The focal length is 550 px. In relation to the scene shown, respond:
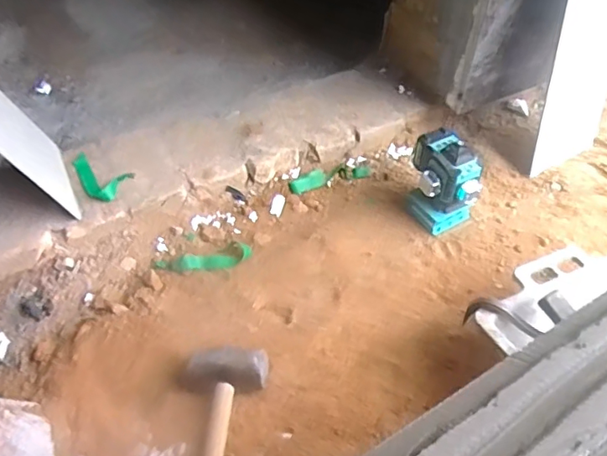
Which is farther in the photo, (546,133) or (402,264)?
(546,133)

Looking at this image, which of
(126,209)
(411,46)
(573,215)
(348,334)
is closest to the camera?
(348,334)

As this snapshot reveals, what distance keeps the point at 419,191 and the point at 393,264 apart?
0.15m

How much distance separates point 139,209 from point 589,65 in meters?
0.93

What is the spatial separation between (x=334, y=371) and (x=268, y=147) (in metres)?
0.49

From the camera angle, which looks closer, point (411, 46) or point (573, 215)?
point (573, 215)

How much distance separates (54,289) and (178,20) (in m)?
1.07

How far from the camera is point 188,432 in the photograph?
0.77 m

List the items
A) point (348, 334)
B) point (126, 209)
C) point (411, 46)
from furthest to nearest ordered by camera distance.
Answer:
point (411, 46) > point (126, 209) > point (348, 334)

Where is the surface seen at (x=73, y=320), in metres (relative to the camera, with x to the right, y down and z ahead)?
(-0.392, 0.158, 0.933)

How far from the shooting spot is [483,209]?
43.95 inches

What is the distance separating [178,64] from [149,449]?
99.4 cm

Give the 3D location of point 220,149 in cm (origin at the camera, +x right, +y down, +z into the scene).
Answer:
(-17.0, -16.0, 111.7)

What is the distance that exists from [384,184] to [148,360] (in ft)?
1.93

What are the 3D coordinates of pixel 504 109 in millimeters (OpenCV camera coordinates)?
(497, -293, 1356)

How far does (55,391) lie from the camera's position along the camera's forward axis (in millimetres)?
819

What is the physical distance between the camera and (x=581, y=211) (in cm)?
114.1

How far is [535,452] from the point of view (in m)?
0.42

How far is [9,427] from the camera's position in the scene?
2.511ft

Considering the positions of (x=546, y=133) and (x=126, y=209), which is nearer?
(x=126, y=209)

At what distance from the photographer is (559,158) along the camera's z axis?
1207 millimetres

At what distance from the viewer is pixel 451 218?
1.07 m

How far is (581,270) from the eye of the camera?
0.86 metres
